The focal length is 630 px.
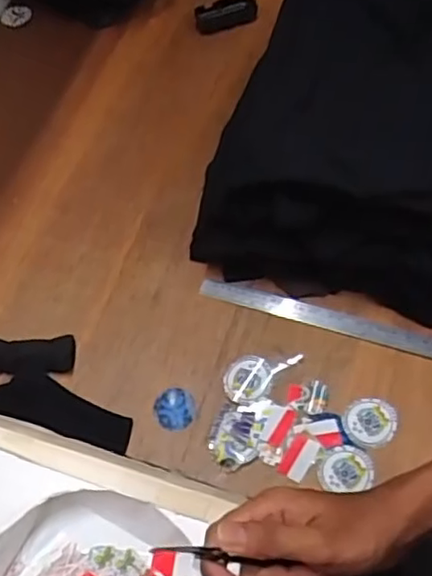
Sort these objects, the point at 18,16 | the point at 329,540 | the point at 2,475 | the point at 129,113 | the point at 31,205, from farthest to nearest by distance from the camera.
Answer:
1. the point at 18,16
2. the point at 129,113
3. the point at 31,205
4. the point at 2,475
5. the point at 329,540

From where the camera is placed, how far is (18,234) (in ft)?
2.97

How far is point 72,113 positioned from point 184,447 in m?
0.59

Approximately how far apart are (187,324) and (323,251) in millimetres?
203

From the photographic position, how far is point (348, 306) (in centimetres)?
84.5

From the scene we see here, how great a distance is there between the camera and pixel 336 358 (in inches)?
31.74

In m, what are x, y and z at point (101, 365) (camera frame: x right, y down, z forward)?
(-0.148, 0.100, 0.799)

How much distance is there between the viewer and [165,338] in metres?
0.82

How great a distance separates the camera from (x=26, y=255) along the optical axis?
2.902 feet

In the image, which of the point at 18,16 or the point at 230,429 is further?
the point at 18,16

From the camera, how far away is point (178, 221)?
3.074 ft

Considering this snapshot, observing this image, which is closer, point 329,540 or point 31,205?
point 329,540

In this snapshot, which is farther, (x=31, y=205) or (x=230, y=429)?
(x=31, y=205)

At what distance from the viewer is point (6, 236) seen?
0.90 metres

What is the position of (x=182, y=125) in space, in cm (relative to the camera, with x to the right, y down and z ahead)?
(-6.0, -28.2, 108.4)

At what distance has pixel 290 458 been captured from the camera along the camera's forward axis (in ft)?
2.45

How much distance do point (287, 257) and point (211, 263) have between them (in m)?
0.12

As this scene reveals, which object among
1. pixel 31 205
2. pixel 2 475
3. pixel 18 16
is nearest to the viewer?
pixel 2 475

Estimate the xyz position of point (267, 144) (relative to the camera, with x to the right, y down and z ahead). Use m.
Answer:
(0.084, -0.237, 1.041)

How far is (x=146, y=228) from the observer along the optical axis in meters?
0.92

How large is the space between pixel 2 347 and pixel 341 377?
43.9cm

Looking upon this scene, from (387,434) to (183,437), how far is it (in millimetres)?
245

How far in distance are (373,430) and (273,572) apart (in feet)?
1.28
